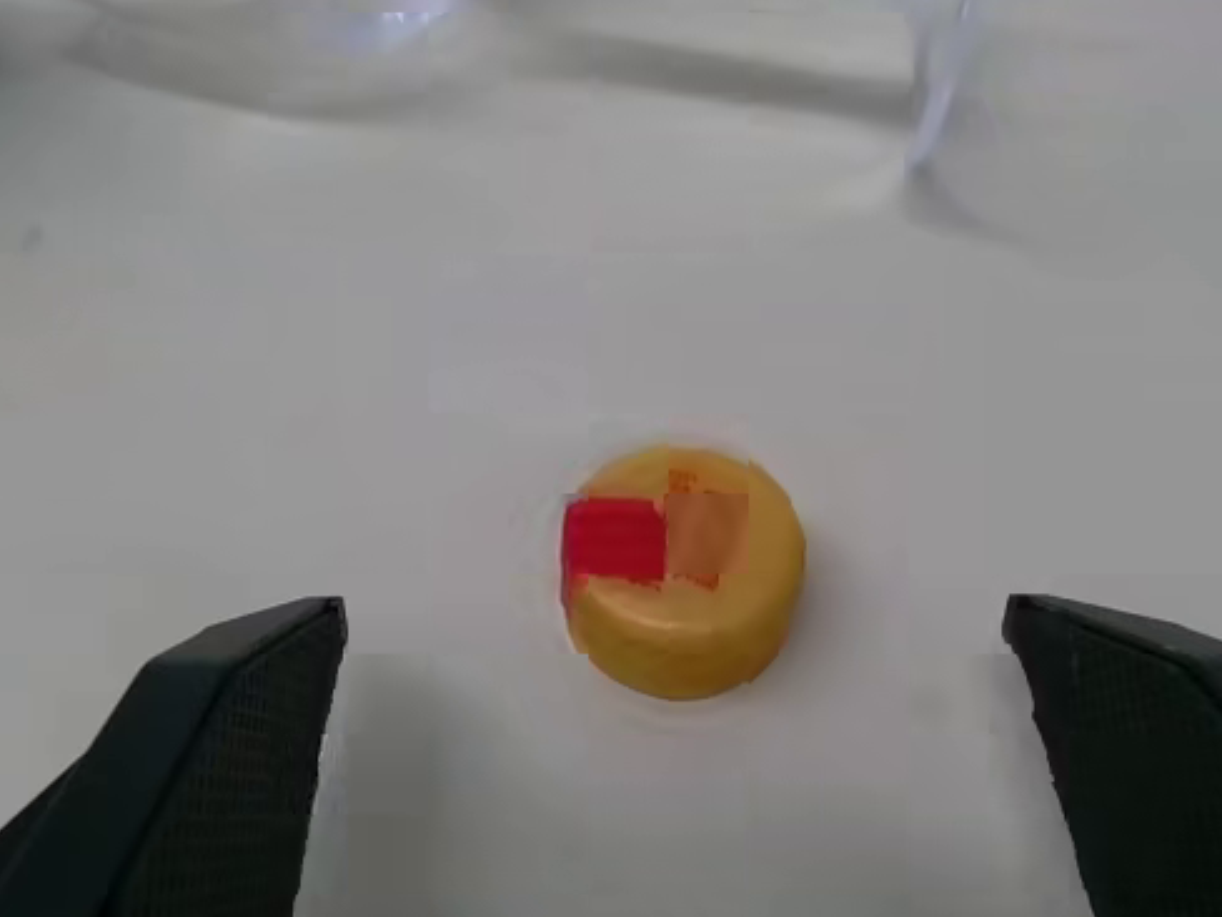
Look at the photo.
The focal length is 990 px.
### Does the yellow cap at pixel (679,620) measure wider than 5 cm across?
No

